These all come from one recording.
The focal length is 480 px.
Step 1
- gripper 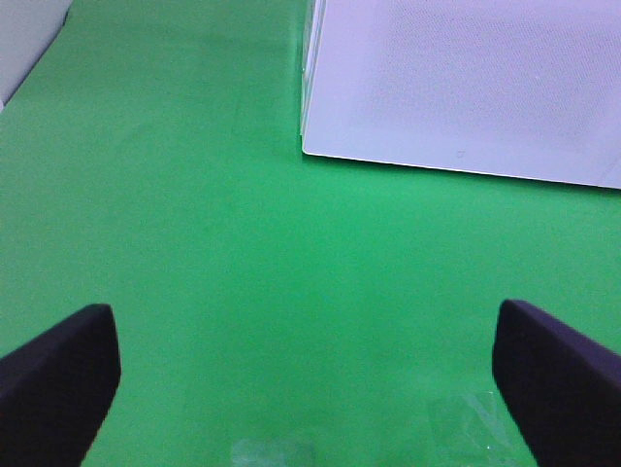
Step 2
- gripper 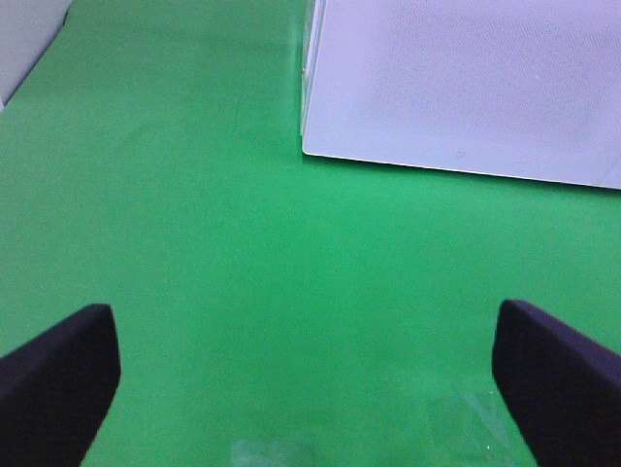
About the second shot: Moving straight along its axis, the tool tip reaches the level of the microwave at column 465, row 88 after 22.7 cm.
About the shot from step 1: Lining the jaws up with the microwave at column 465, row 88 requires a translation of 10.8 cm right and 3.6 cm up.
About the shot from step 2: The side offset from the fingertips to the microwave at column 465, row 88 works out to 10.8 cm right.
